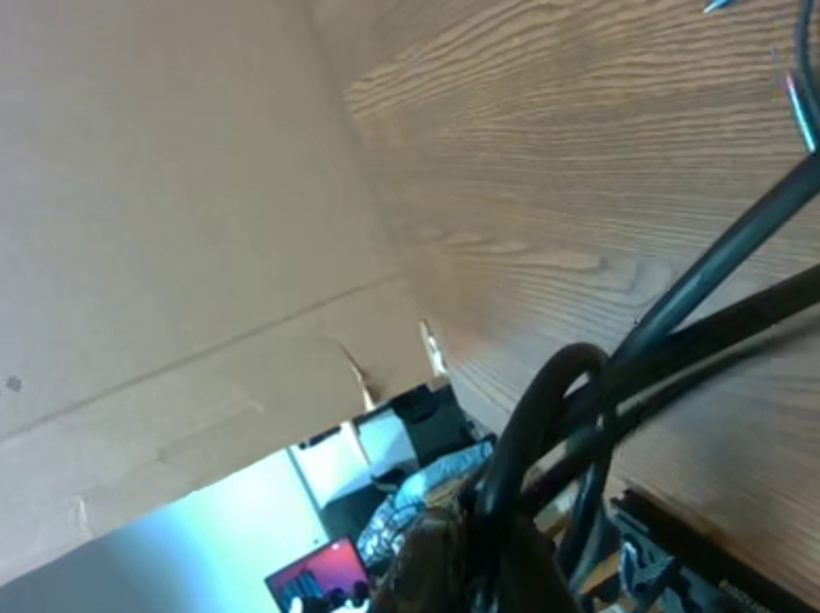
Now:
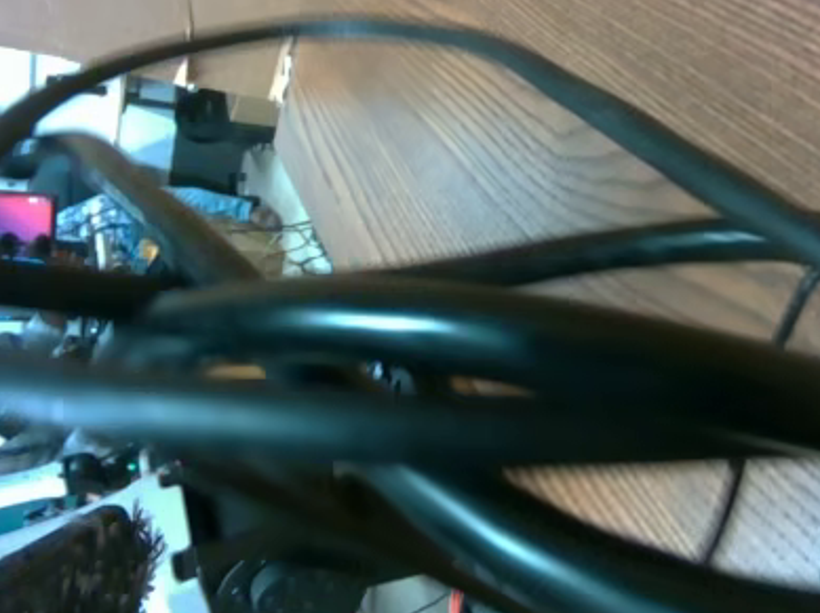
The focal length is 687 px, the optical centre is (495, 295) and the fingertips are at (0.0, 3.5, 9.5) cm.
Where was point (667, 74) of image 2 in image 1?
[655, 208]
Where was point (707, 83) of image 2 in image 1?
[683, 199]
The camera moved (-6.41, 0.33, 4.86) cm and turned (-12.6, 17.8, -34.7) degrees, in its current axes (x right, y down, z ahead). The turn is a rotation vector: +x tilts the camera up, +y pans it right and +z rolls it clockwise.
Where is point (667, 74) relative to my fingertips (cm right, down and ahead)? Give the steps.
Match in image 1: (655, 208)
Lens distortion: small
Corrected for the turn = (655, 208) rotated by (12.6, -17.8, 34.7) degrees = (519, 108)
Disparity in x = 519 - 667 = -148 px
Pixels from centre = 519 - 495 = 24 px
Depth = (focal length * move right - pixels from centre * move ahead) / disparity = (687 * (-6.41) - 24 * 4.86) / (-148) = (-4403.67 - 116.64) / (-148) = -4520.31 / (-148) = 30.5 cm
Right of the camera = (x - centre x) * depth / focal length = (667 - 495) * 30.5 / 687 = 7.6 cm
Down from the camera = (y - centre y) * depth / focal length = (74 - 295) * 30.5 / 687 = -9.8 cm
From the fingertips = (right, down, depth) - fingertips = (7.6, -9.8, 30.5) - (0.0, 3.5, 9.5) = (7.6, -13.3, 21.0) cm
Would the fingertips close on that exact spot? no
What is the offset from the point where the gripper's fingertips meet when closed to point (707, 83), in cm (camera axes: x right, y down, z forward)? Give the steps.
Match in image 1: (683, 199)
Lens distortion: small
Corrected for the turn = (683, 199) rotated by (12.6, -17.8, 34.7) degrees = (545, 118)
Disparity in x = 545 - 707 = -162 px
Pixels from centre = 545 - 495 = 50 px
Depth = (focal length * move right - pixels from centre * move ahead) / disparity = (687 * (-6.41) - 50 * 4.86) / (-162) = (-4403.67 - 243) / (-162) = -4646.67 / (-162) = 28.7 cm
Right of the camera = (x - centre x) * depth / focal length = (707 - 495) * 28.7 / 687 = 8.9 cm
Down from the camera = (y - centre y) * depth / focal length = (83 - 295) * 28.7 / 687 = -8.9 cm
From the fingertips = (right, down, depth) - fingertips = (8.9, -8.9, 28.7) - (0.0, 3.5, 9.5) = (8.9, -12.4, 19.2) cm
Would the fingertips close on that exact spot? no
